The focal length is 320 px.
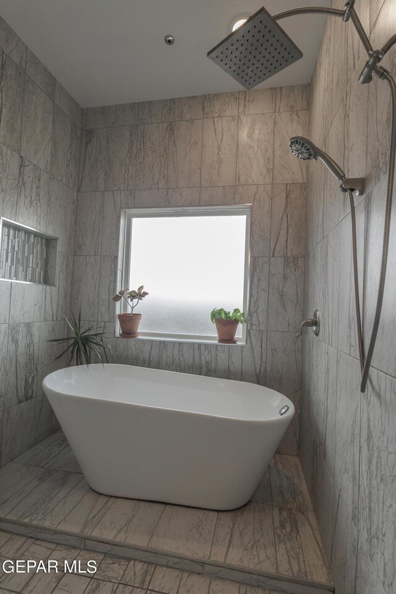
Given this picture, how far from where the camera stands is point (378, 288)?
2.83ft

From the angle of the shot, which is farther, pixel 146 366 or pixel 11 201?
pixel 146 366

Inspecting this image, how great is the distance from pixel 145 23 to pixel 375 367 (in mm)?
2451

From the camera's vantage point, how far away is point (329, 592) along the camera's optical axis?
1327 mm

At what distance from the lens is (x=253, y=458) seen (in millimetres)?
1628

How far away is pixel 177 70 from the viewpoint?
2.48 m

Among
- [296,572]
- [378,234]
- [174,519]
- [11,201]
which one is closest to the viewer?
[378,234]

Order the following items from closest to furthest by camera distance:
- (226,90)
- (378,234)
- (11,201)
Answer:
1. (378,234)
2. (11,201)
3. (226,90)

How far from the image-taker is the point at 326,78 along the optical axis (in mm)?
1896

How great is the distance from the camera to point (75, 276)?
2930mm

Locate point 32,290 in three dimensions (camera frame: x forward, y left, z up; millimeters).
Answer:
(2420, 1256, 49)

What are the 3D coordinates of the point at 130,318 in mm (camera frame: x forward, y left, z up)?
(2768, 583, -185)

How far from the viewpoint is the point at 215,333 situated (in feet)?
9.20

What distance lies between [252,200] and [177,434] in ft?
6.15

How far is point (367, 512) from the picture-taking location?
3.21ft

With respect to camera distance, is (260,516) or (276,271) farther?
(276,271)

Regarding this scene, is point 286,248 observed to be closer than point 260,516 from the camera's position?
No

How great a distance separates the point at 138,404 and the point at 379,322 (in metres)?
1.19

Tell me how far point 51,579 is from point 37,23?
124 inches

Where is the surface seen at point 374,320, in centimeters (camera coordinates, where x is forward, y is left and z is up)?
(98, -54, -7)

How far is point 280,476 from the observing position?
2.16m

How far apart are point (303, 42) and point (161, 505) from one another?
309 cm

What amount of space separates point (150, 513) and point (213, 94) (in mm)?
3100
